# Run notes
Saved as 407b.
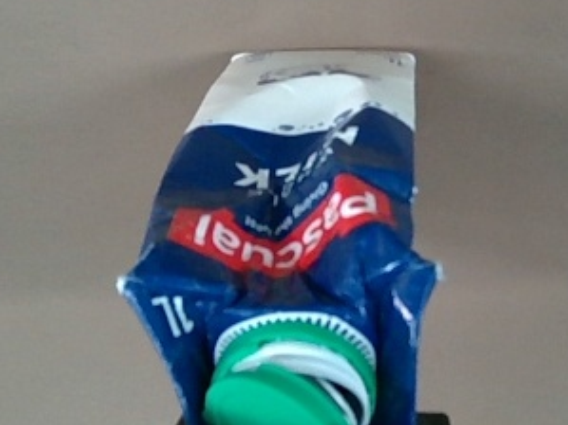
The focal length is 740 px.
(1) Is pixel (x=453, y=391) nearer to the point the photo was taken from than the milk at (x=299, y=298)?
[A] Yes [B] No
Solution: [B]
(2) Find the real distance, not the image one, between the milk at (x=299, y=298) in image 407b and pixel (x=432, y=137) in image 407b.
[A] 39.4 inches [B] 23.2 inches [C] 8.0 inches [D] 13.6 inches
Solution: [C]
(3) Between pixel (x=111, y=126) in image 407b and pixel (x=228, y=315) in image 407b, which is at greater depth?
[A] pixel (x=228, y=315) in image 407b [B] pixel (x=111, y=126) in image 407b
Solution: [B]
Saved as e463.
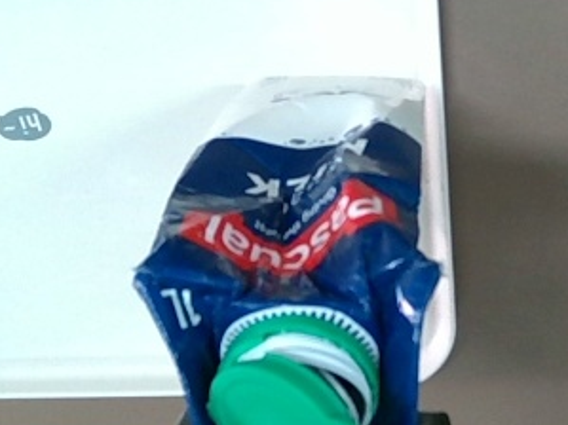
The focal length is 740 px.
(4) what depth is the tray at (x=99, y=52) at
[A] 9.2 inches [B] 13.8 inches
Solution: [B]
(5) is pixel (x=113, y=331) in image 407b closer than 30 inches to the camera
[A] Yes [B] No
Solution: [A]
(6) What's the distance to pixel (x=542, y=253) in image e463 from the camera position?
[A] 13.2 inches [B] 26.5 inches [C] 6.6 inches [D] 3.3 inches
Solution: [A]
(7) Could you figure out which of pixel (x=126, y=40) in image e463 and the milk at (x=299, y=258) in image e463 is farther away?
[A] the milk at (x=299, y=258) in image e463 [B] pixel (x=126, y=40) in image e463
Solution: [B]
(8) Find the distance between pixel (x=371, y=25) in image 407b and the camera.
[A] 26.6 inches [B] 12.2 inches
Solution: [B]
